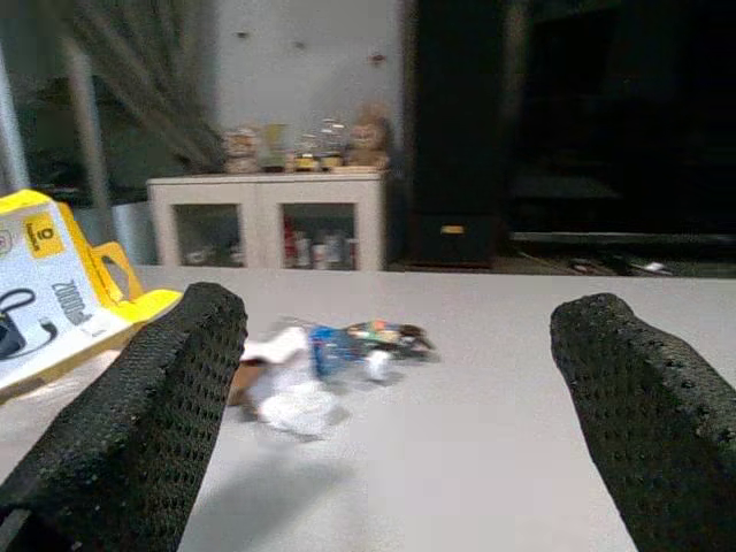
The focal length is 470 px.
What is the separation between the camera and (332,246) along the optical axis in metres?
1.397

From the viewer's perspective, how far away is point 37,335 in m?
0.256

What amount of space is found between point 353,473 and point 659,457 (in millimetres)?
315

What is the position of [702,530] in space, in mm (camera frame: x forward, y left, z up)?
(62, -44, -34)

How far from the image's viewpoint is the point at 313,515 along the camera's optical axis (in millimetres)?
312

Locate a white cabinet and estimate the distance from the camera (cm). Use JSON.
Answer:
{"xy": [275, 220], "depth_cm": 134.9}

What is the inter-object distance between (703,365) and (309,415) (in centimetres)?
36.0

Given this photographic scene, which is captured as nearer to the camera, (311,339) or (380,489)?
(380,489)

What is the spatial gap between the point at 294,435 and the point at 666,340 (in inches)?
14.38

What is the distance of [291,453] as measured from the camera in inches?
14.84

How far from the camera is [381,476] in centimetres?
34.7

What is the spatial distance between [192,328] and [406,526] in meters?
0.279

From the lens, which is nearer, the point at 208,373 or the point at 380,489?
the point at 208,373

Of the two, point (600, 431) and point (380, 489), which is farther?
point (380, 489)

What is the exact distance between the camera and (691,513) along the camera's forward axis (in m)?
0.063

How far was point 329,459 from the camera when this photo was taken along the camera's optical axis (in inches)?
14.47

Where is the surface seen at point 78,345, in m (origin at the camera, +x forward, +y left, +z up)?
(0.252, 0.157, -0.040)

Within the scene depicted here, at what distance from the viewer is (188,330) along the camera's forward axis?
7.5 cm
